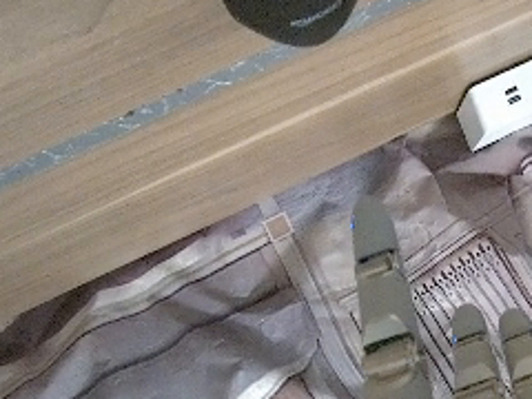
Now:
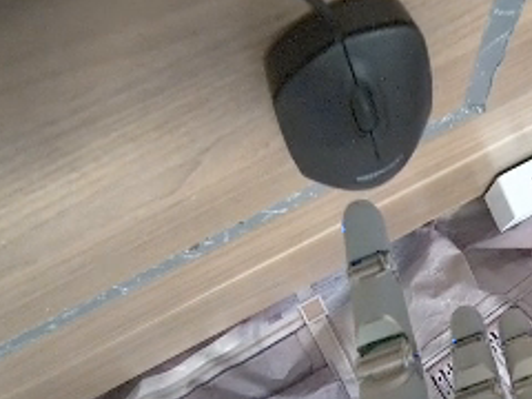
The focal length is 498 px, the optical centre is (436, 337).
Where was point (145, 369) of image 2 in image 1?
[98, 273]
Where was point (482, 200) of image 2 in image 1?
[454, 118]
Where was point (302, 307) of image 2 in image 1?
[266, 223]
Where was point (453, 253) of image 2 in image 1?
[423, 175]
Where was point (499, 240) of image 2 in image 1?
[472, 163]
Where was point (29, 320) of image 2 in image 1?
out of view
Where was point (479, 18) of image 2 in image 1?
out of view
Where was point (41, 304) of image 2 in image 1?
out of view
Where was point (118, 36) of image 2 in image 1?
out of view
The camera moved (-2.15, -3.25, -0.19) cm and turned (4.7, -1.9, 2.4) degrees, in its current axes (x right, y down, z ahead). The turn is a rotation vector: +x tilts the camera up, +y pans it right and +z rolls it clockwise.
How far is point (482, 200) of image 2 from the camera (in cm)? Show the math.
Same point in image 1: (454, 118)
Lens distortion: small, but non-square pixels can throw off triangulation
Estimated depth ≈ 57.9 cm
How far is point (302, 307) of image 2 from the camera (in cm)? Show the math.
Same point in image 1: (266, 223)
Lens distortion: small, but non-square pixels can throw off triangulation
Estimated depth ≈ 56.9 cm
